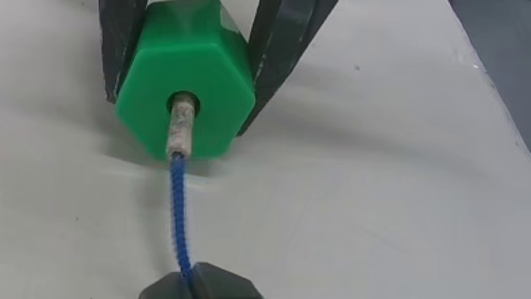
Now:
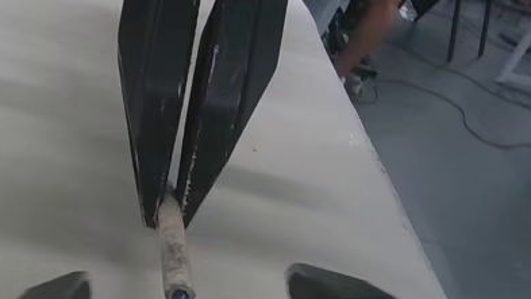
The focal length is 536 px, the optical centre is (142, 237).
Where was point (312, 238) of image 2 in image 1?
[423, 156]
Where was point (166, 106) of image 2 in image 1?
moved
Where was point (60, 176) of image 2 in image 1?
hidden
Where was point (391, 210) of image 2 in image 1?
[501, 126]
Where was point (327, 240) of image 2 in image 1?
[438, 157]
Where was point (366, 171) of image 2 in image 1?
[473, 85]
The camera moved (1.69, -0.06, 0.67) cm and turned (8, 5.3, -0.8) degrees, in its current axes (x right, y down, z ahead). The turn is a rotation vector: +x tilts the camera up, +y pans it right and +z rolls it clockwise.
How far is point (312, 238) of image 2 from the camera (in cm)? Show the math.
Same point in image 1: (423, 156)
Lens distortion: small
Without the rotation = (423, 156) rotated by (-8, -5.3, 0.8) degrees = (361, 237)
Disparity in x = 361 - 312 = 49 px
Pixels from centre = 361 - 142 = 219 px
Depth = (focal length * move right - pixels from centre * move ahead) / disparity = (536 * 1.69 - 219 * 0.67) / 49 = (905.84 - 146.73) / 49 = 759.11 / 49 = 15.5 cm
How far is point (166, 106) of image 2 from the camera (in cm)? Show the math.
Same point in image 1: it moved, so can't triangulate
Depth ≈ 11.2 cm
